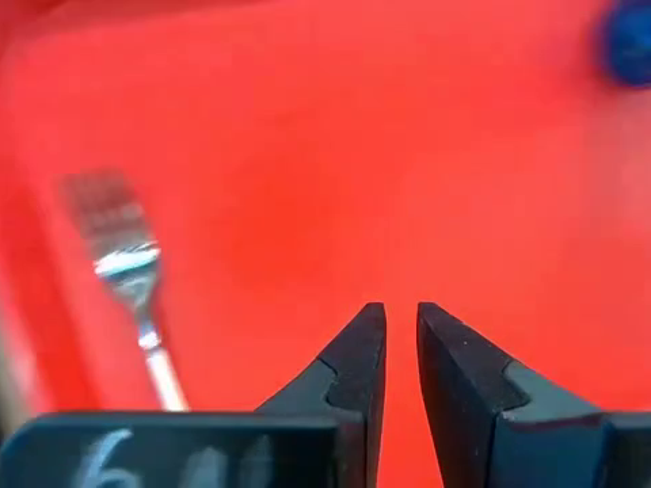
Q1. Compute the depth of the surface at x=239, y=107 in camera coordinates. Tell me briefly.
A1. 23.6cm.

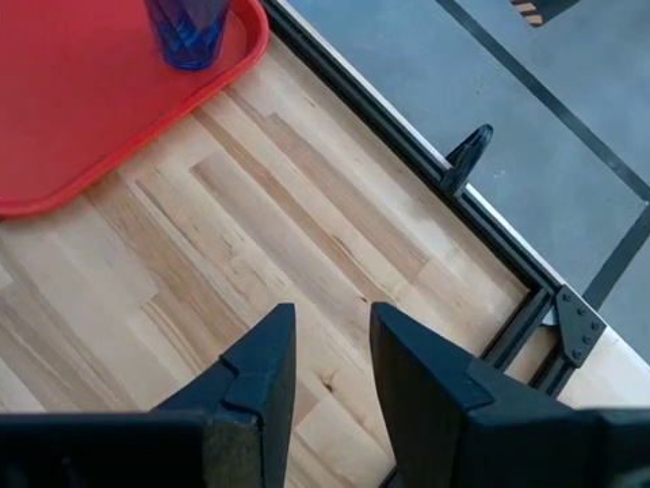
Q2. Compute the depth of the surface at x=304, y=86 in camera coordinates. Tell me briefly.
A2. 48.6cm.

